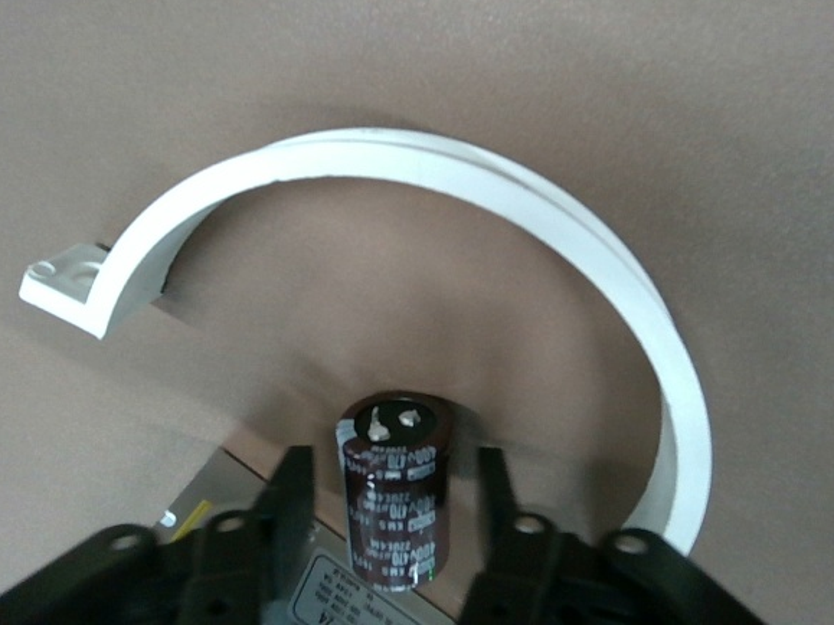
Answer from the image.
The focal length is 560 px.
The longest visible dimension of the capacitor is 0.052 m.
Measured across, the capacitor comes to 0.026 m.
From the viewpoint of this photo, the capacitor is 0.143 m away.
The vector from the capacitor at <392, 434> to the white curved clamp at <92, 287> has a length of 0.083 m.
